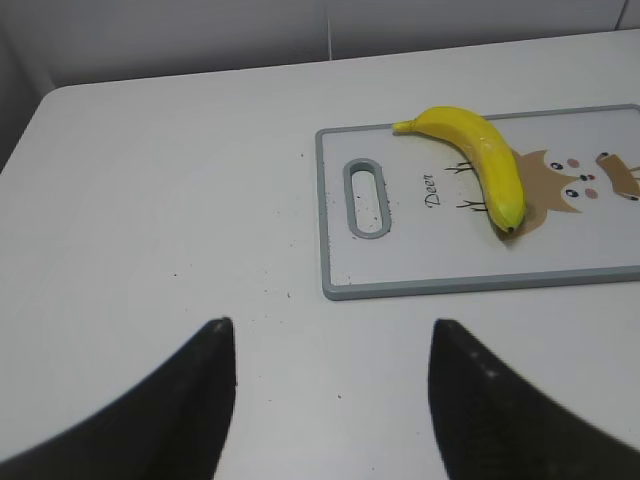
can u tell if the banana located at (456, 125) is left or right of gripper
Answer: right
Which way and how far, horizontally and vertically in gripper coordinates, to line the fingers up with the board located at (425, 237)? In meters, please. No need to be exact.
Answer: right 0.09 metres, down 0.09 metres
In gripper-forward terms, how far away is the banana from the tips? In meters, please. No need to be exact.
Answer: around 0.40 metres
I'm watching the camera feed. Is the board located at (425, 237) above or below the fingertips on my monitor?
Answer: above
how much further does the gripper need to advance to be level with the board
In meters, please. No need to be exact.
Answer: around 0.31 metres
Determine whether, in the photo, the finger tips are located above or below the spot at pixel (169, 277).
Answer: below
